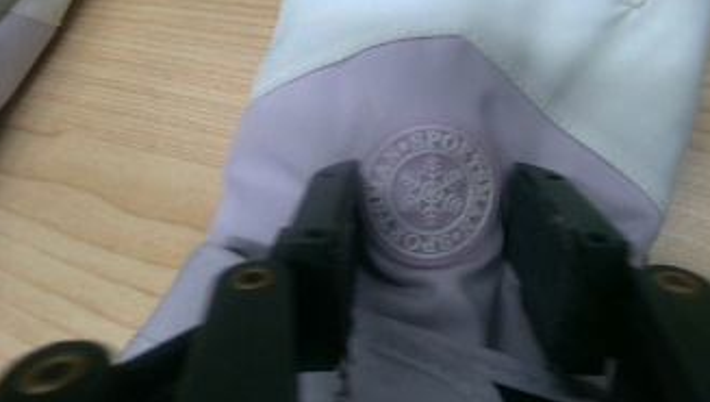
- pixel column 235, row 16 distance from viewpoint: 6in
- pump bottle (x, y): not found
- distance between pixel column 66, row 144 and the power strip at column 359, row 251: no power strip in this image
- measured depth of the round embossed snowflake badge: 3in
